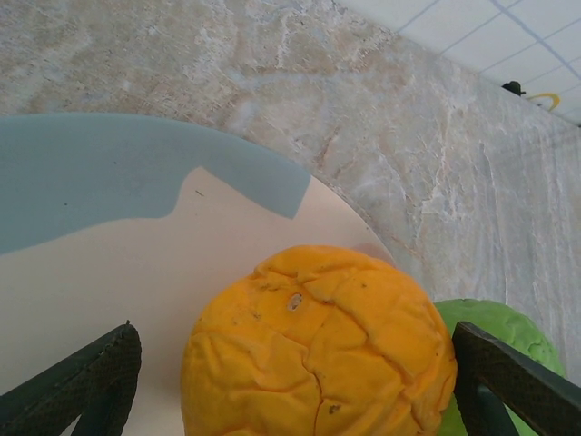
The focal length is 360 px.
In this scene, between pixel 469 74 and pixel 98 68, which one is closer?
pixel 98 68

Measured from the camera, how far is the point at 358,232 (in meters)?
0.162

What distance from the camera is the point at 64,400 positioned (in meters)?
0.065

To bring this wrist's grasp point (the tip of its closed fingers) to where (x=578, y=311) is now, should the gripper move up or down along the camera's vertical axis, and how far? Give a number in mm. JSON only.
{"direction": "down", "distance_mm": 49}

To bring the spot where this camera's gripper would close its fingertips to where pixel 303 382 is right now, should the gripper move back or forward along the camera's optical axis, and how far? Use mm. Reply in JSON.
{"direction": "back", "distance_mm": 22}

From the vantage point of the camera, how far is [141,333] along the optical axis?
0.105m

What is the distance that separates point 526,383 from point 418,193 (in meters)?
0.158

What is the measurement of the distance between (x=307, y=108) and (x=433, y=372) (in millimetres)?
133

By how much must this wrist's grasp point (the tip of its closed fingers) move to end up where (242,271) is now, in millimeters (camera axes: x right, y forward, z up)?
(-18, 33, 14)

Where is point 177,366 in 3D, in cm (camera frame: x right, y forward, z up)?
(-3.4, 10.9, -4.5)

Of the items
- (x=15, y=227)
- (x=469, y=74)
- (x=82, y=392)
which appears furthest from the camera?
(x=469, y=74)

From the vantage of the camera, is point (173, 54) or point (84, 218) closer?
point (84, 218)

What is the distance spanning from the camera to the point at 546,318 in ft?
0.897

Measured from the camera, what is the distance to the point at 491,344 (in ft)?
0.252

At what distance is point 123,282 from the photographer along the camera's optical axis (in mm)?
105

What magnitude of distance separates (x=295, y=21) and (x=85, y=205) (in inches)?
5.61

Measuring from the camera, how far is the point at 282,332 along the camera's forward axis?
82mm

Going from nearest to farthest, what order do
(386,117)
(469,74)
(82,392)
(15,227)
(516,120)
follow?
(82,392)
(15,227)
(386,117)
(469,74)
(516,120)

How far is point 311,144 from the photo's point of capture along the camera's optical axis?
170 mm

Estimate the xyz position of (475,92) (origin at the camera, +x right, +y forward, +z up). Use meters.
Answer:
(0.156, 0.295, 0.107)

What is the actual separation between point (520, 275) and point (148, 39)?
0.933ft

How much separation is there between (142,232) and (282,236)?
0.053m

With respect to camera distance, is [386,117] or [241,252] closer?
[241,252]

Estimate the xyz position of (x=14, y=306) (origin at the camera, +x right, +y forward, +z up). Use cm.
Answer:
(-7.0, 8.9, -2.2)

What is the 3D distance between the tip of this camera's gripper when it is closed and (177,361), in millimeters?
40

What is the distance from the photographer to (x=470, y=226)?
239mm
